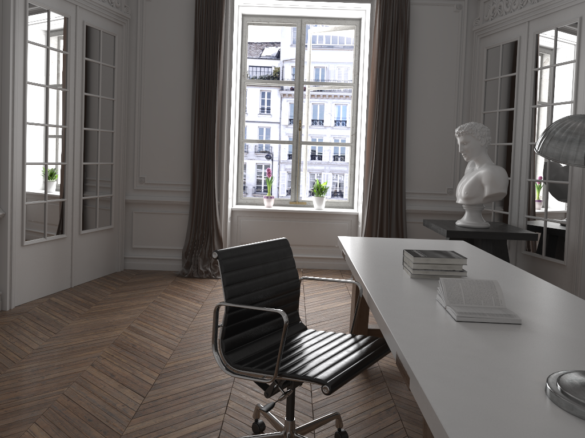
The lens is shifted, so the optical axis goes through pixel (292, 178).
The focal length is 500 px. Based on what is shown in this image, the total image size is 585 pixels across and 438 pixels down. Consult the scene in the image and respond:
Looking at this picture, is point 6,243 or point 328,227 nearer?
point 6,243

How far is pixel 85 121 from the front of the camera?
4.85m

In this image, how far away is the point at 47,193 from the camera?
14.4 feet

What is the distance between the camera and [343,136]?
9049mm

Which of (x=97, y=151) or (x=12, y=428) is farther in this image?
(x=97, y=151)

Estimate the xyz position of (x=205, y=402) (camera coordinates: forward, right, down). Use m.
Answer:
(2.65, -0.46, 1.18)

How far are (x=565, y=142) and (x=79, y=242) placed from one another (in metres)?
4.53

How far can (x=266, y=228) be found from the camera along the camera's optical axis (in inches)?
234

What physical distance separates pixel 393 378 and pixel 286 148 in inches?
250

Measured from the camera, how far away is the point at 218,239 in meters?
5.48

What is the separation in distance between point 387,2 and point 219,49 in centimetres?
186

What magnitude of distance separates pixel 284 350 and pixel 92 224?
357 cm

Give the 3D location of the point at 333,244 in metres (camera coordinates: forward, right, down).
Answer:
(5.95, 0.49, 0.78)

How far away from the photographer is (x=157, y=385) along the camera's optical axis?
282cm

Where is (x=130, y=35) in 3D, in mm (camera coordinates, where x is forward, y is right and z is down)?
(5508, -1767, -1563)

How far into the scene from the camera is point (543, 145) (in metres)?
1.37

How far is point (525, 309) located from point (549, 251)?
2.75 metres

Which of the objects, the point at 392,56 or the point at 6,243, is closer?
the point at 6,243

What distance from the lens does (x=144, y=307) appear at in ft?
13.9

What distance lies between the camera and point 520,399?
119 centimetres

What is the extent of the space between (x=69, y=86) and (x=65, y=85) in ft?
0.12

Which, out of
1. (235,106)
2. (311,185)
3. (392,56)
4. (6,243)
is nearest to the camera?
(6,243)

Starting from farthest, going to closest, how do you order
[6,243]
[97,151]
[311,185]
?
[311,185] > [97,151] > [6,243]
